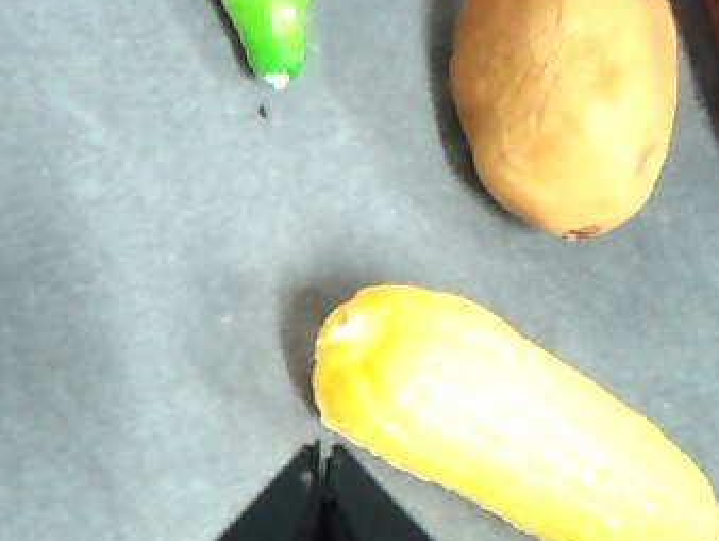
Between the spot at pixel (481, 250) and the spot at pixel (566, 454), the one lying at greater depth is the spot at pixel (481, 250).
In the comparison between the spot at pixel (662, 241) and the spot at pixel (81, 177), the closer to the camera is the spot at pixel (81, 177).
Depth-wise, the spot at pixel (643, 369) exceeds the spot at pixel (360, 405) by 9.6 cm.
